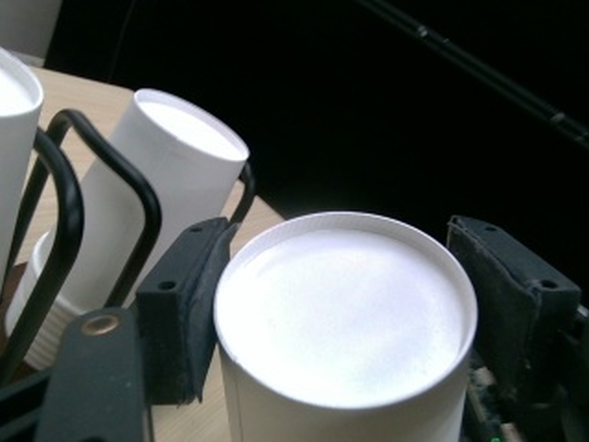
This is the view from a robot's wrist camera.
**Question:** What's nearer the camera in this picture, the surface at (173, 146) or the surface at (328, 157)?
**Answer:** the surface at (173, 146)

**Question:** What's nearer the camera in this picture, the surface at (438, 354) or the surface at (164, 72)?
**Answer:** the surface at (438, 354)

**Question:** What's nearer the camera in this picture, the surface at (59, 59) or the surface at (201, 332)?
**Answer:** the surface at (201, 332)

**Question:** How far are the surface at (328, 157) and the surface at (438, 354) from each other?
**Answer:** 42.3 inches

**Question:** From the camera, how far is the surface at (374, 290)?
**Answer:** 3.4 inches

